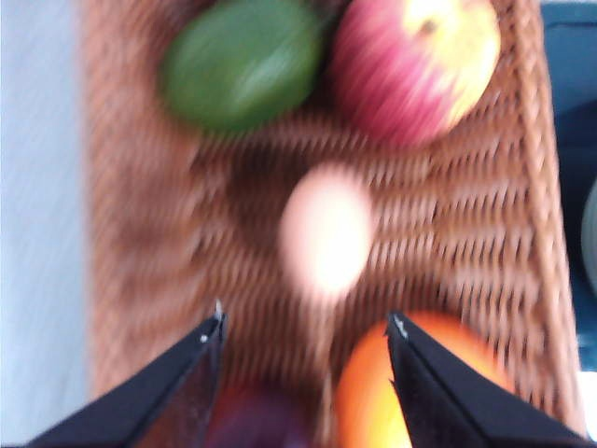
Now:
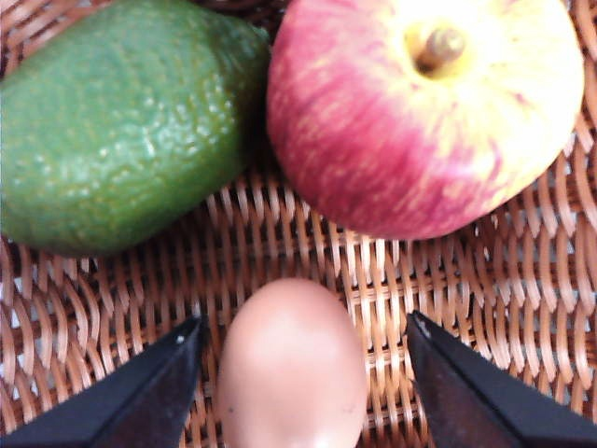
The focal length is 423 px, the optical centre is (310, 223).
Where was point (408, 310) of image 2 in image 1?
[397, 203]
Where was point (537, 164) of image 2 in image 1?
[476, 86]
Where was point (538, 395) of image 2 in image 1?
on the gripper
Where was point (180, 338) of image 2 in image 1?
on the gripper
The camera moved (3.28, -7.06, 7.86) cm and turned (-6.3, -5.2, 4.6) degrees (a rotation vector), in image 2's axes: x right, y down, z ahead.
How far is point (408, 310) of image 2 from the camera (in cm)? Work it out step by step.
In image 1: (397, 203)
Lens distortion: small
Without the rotation = (397, 203) rotated by (6.3, 5.2, -4.6) degrees = (435, 146)
Parallax in y = 146 - 310 = -164 px
Pixels from centre = 146 - 223 = -77 px
Depth = (focal length * move down - pixels from centre * move ahead) / parallax = (423 * (-7.06) - (-77) * 7.86) / (-164) = (-2986.38 - (-605.22)) / (-164) = -2381.16 / (-164) = 14.5 cm
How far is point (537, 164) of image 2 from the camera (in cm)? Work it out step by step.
In image 1: (476, 86)
Lens distortion: small
Without the rotation = (476, 86) rotated by (6.3, 5.2, -4.6) degrees = (516, 10)
Parallax in y = 10 - 164 = -154 px
Pixels from centre = 10 - 223 = -213 px
Depth = (focal length * move down - pixels from centre * move ahead) / parallax = (423 * (-7.06) - (-213) * 7.86) / (-154) = (-2986.38 - (-1674.18)) / (-154) = -1312.2 / (-154) = 8.5 cm
